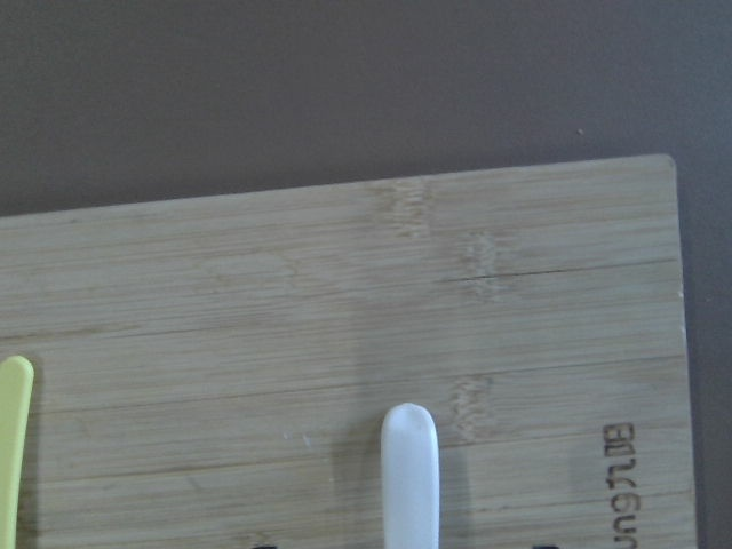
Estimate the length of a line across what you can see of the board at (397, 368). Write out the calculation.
Actual span ≈ 20.6 cm
Endpoints: (35, 391), (684, 350)
Apparent span = √((684 − 35)² + (391 − 350)²) = 650 px
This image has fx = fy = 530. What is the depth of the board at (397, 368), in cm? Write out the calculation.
Distance = focal length × actual span / apparent span = 530 × 20.6 / 650 = 16.8 cm
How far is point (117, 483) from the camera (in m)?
0.169
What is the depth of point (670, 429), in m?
0.169
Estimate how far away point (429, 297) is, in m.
0.167
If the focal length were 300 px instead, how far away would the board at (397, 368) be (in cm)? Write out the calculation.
Distance = focal length × actual span / apparent span = 300 × 20.6 / 650 = 9.5 cm
